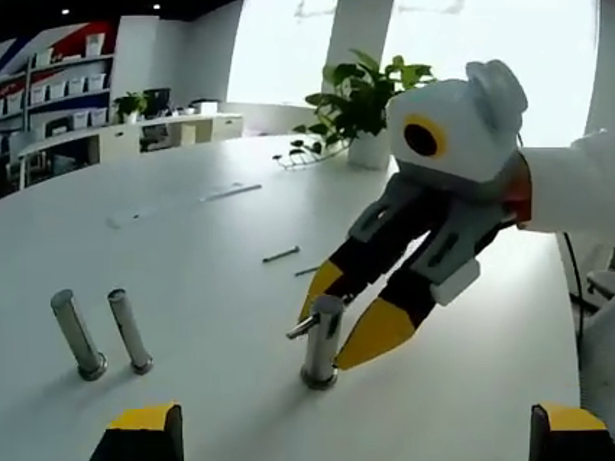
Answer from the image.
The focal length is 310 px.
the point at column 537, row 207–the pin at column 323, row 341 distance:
0.6ft
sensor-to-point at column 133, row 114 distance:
8.8ft
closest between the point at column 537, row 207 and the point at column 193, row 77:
the point at column 537, row 207
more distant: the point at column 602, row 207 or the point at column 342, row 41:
the point at column 342, row 41
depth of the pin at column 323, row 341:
0.6ft
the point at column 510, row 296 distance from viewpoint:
1.0ft
